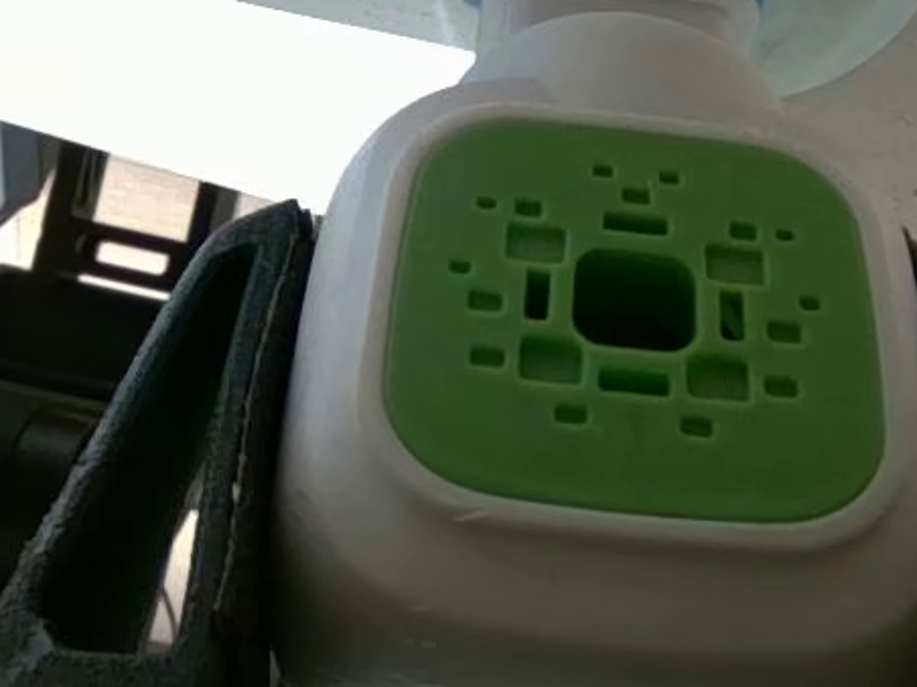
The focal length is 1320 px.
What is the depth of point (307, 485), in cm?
9.8
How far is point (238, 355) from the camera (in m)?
0.110
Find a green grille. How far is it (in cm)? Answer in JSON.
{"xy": [631, 343], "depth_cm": 11.0}
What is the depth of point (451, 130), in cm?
11.0
